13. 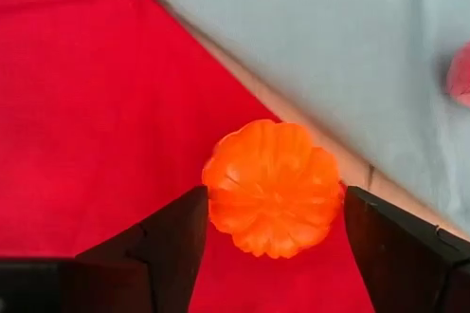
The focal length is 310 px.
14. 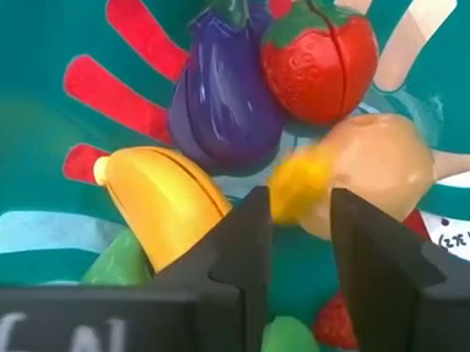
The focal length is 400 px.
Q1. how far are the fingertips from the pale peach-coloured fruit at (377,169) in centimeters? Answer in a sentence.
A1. Measured from the fingertips, the pale peach-coloured fruit at (377,169) is 4.1 cm away.

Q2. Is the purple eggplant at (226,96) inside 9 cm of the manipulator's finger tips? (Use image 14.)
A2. yep

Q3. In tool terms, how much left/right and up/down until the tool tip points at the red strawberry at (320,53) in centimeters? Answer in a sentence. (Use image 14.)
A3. To point right at the red strawberry at (320,53), I need to shift 1.1 cm right and 3.8 cm up.

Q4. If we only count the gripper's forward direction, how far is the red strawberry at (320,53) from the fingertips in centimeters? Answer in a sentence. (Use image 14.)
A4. The fingertips would draw even with the red strawberry at (320,53) after a forward move of 4.7 cm.

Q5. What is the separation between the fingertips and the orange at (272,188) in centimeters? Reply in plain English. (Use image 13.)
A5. Straight-line range from the fingertips to the orange at (272,188): 0.9 cm.

